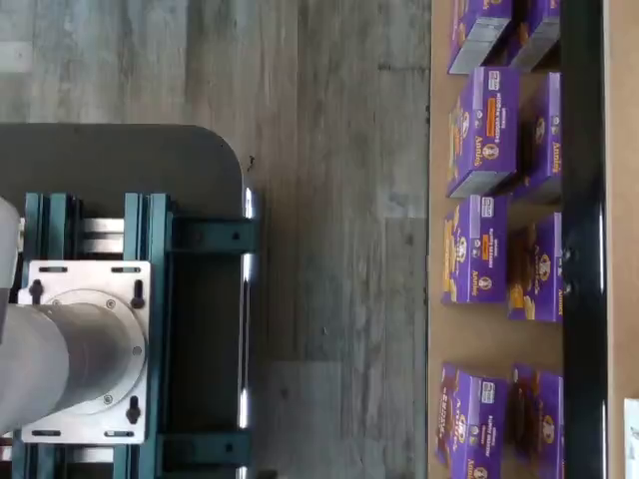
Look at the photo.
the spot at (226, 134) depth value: 104.8 cm
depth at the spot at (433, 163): 96.7 cm
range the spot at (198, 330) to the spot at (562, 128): 46.2 cm
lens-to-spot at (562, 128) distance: 37.7 cm
